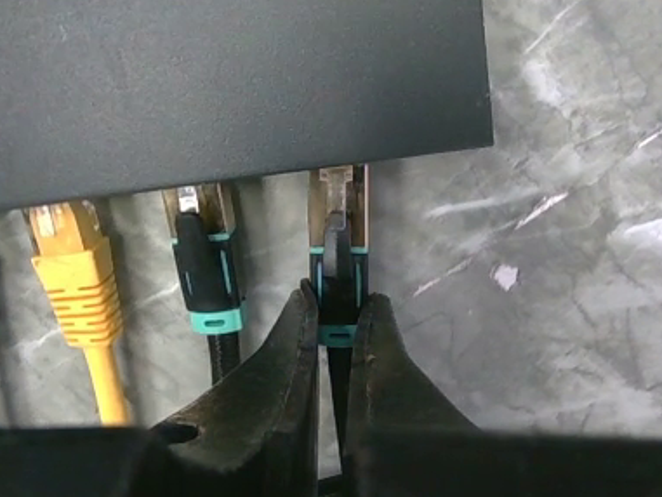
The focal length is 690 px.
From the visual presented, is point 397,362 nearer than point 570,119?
Yes

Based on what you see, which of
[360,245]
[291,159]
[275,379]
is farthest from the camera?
[360,245]

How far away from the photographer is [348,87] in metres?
0.115

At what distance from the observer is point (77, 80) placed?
11.8cm

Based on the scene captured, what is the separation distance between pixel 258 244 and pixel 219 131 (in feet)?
0.127

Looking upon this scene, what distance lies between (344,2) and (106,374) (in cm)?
9.5

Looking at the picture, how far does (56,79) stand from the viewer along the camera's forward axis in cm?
11.8

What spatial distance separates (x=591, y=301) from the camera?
15.1 cm

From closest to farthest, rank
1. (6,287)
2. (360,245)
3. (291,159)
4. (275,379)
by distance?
(275,379), (291,159), (360,245), (6,287)

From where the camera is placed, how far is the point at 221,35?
114 millimetres

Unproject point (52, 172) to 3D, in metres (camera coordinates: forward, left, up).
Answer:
(0.124, 0.049, 0.014)

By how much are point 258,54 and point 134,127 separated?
0.083 ft

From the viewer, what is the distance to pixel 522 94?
137mm

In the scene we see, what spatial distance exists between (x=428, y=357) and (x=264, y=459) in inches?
3.91

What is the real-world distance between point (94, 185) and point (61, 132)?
0.035ft

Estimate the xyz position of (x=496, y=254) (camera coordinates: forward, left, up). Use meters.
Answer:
(0.149, -0.036, -0.001)

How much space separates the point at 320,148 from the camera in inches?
4.67

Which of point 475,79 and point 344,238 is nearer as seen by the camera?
point 475,79

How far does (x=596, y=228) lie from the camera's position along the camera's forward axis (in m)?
0.145

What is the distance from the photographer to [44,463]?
0.035m

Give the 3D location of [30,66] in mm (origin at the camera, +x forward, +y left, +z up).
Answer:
(118, 51, 31)

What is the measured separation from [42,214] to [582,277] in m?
0.113
